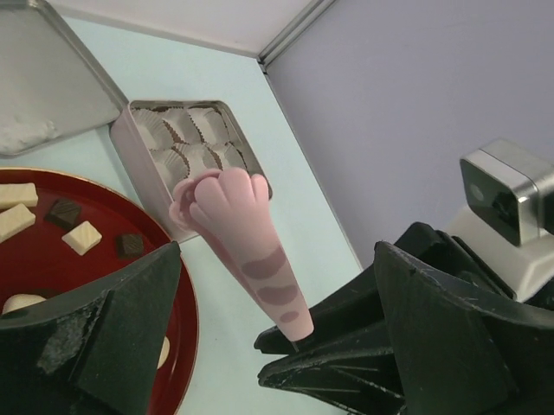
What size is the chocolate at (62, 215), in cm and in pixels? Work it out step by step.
Physical span ~ 2.9 cm
Edges: (58, 225), (70, 200)
Span in pixels = sqrt((70 - 58)**2 + (225 - 200)**2) = 28 px
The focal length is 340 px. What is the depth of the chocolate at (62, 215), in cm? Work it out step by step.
Depth = focal length * physical span / span in pixels = 340 * 2.9 / 28 = 35.2 cm
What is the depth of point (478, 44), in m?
0.604
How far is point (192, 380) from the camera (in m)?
0.385
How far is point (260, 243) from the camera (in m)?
0.135
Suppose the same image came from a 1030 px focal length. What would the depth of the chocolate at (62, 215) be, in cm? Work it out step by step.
Depth = focal length * physical span / span in pixels = 1030 * 2.9 / 28 = 106.7 cm
